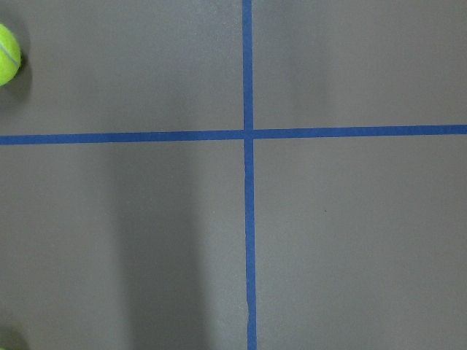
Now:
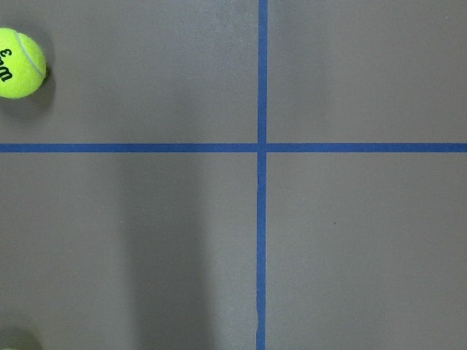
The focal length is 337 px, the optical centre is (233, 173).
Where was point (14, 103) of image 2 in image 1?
out of view
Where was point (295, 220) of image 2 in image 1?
[284, 209]
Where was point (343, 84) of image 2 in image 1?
[332, 66]
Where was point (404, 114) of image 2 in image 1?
[396, 96]
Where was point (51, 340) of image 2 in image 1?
[37, 337]
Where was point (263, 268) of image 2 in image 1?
[253, 259]
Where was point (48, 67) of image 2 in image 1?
[23, 55]
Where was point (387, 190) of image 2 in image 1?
[379, 176]
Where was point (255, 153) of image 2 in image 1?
[242, 140]
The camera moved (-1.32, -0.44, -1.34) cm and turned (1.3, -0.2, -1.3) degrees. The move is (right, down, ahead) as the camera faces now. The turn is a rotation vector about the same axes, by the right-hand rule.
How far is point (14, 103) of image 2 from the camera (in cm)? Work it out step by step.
Match in image 1: out of view, so can't triangulate
Depth ≈ 37.9 cm
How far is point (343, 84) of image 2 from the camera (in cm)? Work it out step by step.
Match in image 1: (332, 66)
Lens distortion: small
With the camera's turn undone = (332, 66) rotated by (-1.3, 0.2, 1.3) degrees = (335, 77)
Shift in x = 335 - 343 = -8 px, too small to triangulate
Depth ≈ 37.2 cm
